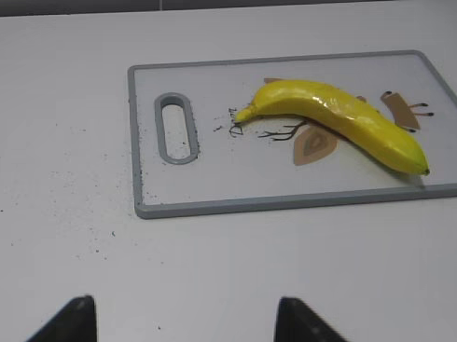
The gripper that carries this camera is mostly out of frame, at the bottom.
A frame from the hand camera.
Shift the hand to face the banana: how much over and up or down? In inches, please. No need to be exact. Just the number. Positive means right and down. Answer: 5, -1
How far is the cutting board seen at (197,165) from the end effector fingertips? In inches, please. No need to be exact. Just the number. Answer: 13
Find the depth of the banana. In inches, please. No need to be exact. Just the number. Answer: 18
